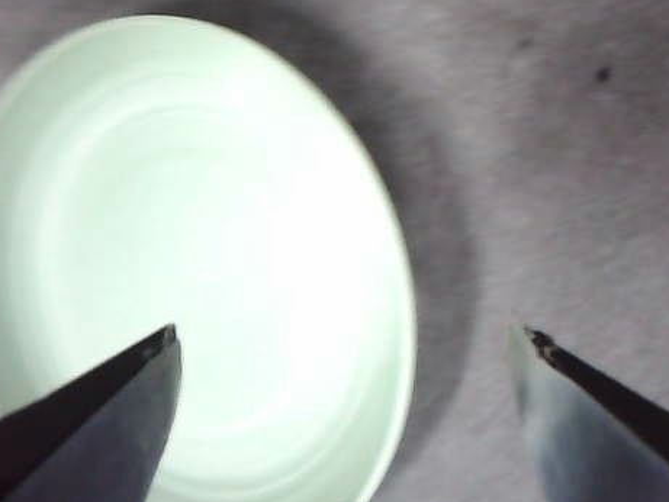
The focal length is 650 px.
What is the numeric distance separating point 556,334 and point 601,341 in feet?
0.042

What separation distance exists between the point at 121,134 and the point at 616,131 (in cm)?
18.0

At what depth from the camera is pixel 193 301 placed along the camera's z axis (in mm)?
252

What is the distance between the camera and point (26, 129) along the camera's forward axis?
10.24 inches

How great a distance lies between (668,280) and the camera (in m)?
0.185

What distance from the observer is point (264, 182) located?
23.1cm

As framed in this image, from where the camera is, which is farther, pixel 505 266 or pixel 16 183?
pixel 16 183

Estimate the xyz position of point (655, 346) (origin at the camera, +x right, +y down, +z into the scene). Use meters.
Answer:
(0.093, 0.027, 0.190)

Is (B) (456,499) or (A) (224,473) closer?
(B) (456,499)

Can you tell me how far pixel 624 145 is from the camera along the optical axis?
0.184 meters

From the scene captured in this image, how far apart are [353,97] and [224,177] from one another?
0.057 metres

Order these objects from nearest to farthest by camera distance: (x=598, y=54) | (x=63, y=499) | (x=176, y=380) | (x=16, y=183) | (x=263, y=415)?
(x=63, y=499), (x=176, y=380), (x=598, y=54), (x=263, y=415), (x=16, y=183)

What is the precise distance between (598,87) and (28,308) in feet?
0.801

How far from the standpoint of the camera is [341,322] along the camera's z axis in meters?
0.227

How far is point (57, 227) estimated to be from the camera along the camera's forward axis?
0.281 meters

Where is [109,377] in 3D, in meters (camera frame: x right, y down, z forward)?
(-0.035, 0.020, 0.106)

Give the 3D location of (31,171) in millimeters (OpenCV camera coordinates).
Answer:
(-124, -33, 271)

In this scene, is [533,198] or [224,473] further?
[224,473]

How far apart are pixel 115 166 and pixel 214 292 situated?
0.066m

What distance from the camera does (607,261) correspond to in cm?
19.1

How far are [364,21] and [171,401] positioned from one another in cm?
14.0

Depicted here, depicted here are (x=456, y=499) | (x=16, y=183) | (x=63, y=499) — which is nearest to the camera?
(x=63, y=499)

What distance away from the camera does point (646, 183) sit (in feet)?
0.601
